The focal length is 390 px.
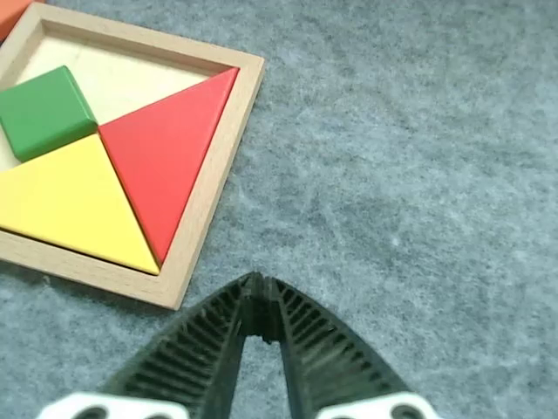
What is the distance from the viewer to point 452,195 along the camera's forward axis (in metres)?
0.172

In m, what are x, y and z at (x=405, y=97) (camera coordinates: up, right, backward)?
(0.055, 0.057, -0.191)

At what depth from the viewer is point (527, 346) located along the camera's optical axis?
15.0 centimetres

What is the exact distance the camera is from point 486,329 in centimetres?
15.2

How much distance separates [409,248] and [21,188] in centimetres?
15.8

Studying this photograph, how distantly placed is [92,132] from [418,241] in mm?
146

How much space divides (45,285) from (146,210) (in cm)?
4.8

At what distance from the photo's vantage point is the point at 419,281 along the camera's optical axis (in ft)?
0.520

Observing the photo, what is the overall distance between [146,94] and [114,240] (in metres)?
0.073

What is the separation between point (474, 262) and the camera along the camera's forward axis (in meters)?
0.161

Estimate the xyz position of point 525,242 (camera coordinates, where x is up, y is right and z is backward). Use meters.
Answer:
(-0.013, 0.099, -0.165)

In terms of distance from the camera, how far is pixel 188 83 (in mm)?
187

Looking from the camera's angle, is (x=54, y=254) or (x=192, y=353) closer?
(x=192, y=353)

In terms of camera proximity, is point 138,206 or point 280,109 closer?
point 138,206

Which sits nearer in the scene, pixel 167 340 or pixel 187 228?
pixel 167 340

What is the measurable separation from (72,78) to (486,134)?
191 mm

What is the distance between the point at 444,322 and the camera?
15.3cm

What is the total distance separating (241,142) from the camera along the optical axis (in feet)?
0.586

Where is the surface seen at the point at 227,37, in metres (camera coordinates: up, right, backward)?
(0.088, -0.031, -0.201)

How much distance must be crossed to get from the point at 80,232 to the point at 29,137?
0.050m

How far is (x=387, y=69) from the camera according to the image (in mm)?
197

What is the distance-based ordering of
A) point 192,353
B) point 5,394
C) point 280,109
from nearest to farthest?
point 192,353, point 5,394, point 280,109

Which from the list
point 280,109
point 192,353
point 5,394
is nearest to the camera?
point 192,353
